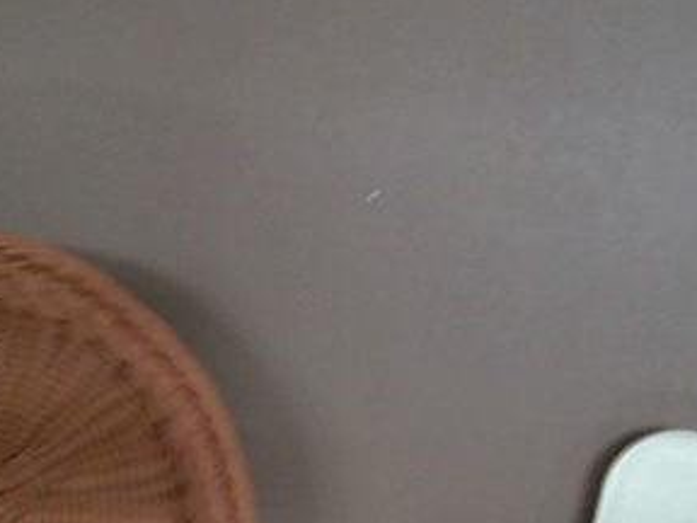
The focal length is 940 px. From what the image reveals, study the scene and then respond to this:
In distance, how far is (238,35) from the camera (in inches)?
17.99

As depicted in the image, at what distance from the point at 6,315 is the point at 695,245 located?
0.337m

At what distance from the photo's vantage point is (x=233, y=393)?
1.539ft

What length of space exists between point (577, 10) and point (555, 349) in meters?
0.160

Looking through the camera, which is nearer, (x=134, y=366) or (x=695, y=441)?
(x=134, y=366)

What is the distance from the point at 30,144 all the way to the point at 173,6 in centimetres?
9.7

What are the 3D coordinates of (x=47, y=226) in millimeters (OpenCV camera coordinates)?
(-151, -17, 460)

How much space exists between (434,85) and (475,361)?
13.5cm

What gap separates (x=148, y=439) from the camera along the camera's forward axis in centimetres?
45.4

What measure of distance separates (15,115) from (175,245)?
102mm

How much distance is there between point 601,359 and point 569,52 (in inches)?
5.83

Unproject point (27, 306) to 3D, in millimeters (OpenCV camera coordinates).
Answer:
(-156, 22, 443)

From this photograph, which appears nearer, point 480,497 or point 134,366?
point 134,366

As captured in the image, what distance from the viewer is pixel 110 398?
453mm

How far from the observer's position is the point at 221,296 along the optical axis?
0.465 metres

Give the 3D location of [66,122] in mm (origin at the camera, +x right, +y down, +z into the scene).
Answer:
(-139, -68, 458)

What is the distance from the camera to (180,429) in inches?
16.96

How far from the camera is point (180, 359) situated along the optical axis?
0.410m

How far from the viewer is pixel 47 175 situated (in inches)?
18.07

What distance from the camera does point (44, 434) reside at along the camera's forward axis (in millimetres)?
454

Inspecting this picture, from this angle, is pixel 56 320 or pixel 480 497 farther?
pixel 480 497
